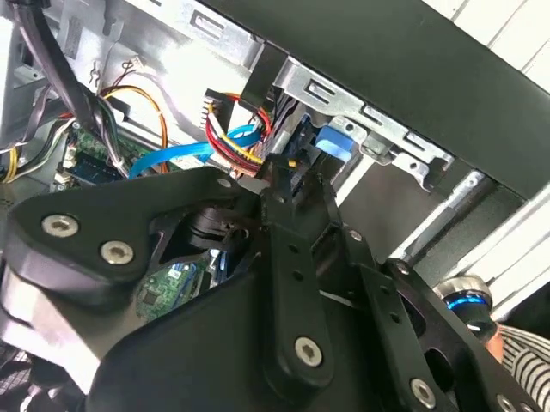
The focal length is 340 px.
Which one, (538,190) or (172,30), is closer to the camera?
(538,190)

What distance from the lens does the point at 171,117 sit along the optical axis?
313 mm

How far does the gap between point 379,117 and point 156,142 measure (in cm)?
24.0

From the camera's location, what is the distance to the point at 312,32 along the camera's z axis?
0.383 feet

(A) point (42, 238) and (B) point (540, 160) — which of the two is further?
(B) point (540, 160)

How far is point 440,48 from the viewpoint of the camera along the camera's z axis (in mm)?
118

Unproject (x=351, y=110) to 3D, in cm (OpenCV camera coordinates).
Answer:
(3.1, -3.7, 13.5)

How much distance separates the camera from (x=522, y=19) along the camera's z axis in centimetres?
27.3

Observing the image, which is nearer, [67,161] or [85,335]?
[85,335]

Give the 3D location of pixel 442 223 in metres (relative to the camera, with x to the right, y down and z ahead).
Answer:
(0.080, 0.009, 0.161)

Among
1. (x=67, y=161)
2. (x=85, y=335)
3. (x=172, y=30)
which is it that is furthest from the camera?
(x=67, y=161)

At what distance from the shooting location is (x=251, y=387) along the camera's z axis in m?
0.059

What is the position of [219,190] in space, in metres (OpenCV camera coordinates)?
(-0.017, -0.004, 0.106)

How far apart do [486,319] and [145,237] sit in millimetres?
419

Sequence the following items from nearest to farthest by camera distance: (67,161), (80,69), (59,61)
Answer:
(59,61)
(80,69)
(67,161)

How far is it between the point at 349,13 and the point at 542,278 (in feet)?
1.452

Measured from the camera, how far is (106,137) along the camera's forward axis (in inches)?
9.23

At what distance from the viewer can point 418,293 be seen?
106mm

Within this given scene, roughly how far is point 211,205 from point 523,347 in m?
0.813

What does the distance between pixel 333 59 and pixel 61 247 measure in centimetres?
10.3

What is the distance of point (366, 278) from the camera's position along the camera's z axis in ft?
0.307

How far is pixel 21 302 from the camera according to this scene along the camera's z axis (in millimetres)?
67
